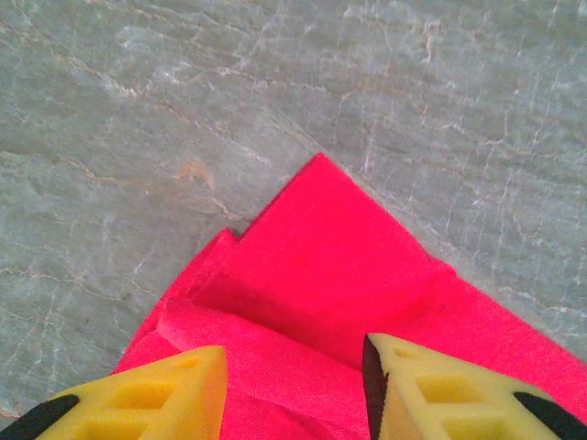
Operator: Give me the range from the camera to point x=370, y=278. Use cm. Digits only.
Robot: 16.5
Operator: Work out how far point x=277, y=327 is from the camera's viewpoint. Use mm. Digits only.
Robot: 165
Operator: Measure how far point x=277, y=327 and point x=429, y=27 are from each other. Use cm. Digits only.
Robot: 17.1
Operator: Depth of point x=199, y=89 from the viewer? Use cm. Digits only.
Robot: 18.4
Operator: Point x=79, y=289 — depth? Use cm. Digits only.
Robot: 18.0
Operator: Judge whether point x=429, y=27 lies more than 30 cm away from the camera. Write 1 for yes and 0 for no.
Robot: 0
